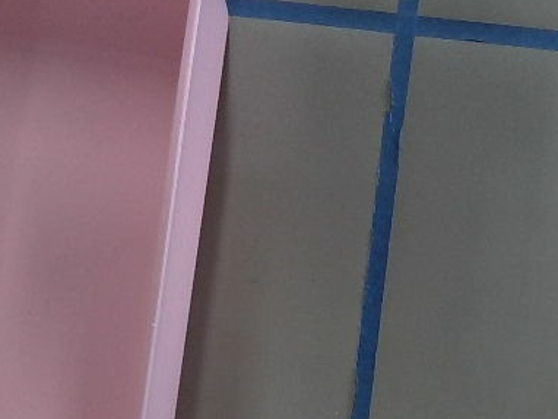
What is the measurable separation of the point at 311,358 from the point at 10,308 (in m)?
0.158

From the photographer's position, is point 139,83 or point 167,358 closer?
point 167,358

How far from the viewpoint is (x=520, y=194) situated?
13.41 inches

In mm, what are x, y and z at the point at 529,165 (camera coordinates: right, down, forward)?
(128, -23, 341)

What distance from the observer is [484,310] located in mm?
340

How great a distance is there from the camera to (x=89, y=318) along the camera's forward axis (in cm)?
35.4

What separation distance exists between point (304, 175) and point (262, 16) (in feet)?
0.277

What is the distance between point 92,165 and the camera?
357 mm

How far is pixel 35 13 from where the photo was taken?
0.361 meters

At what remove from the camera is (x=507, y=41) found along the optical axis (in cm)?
34.4

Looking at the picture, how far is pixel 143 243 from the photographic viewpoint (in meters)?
0.354

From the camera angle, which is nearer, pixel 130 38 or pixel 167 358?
pixel 167 358

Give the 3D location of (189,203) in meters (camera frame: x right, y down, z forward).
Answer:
(-0.039, -0.002, 0.297)

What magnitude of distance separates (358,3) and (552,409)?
0.232m

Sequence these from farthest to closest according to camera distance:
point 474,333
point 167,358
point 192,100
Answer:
point 474,333
point 167,358
point 192,100

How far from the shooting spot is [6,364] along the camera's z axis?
14.05 inches

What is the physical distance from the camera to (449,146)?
0.344 m

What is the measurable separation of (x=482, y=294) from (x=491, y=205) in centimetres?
4.6

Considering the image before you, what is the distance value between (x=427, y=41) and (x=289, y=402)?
199 millimetres

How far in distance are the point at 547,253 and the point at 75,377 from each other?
252 mm

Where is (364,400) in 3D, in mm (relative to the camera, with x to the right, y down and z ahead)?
(44, 99, 344)

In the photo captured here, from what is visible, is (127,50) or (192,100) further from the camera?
(127,50)

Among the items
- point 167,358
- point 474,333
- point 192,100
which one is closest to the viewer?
point 192,100
